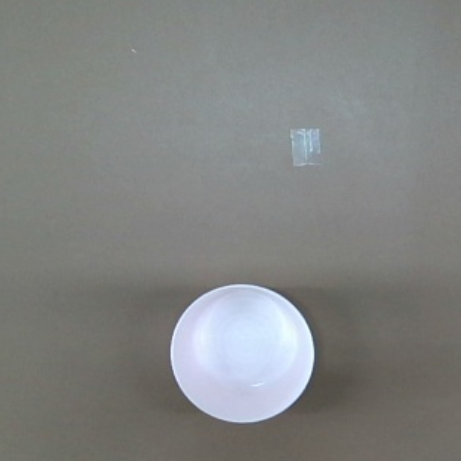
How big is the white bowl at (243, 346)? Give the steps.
Actual size: about 12.5 cm
Edges: (171, 353), (313, 353)
Apparent size = 313 - 171 = 142 px
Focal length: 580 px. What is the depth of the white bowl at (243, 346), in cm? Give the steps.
Depth = focal length * actual size / apparent size = 580 * 12.5 / 142 = 51.1 cm
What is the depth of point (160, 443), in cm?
55.2
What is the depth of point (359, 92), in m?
0.484
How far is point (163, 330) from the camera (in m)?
0.530
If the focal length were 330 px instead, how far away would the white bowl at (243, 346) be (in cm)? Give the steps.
Depth = focal length * actual size / apparent size = 330 * 12.5 / 142 = 29.0 cm
